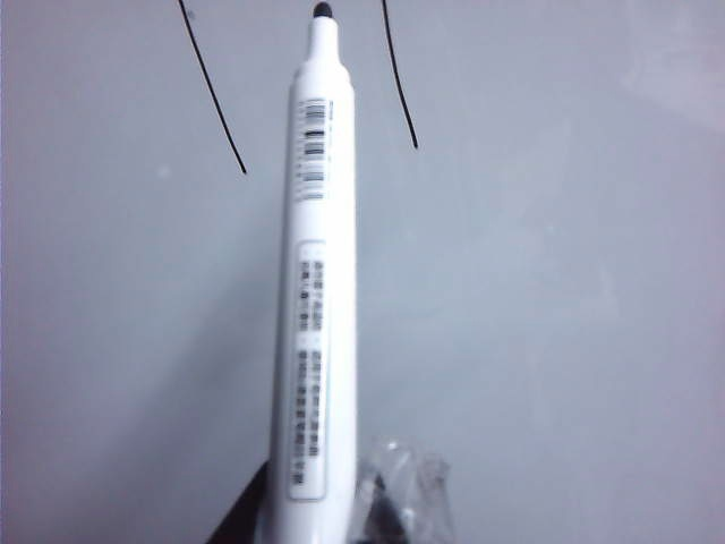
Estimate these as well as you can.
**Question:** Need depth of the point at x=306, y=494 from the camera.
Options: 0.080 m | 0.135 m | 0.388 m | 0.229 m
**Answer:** 0.080 m

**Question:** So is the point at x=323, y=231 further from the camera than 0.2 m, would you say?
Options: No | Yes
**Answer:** No

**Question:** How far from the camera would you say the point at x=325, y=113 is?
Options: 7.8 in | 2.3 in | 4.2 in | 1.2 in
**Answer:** 4.2 in

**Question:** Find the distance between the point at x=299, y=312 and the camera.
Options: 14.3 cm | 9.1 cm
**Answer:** 9.1 cm

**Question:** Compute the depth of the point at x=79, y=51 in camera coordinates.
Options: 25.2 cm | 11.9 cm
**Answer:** 25.2 cm

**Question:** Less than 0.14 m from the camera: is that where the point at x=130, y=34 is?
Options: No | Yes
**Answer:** No

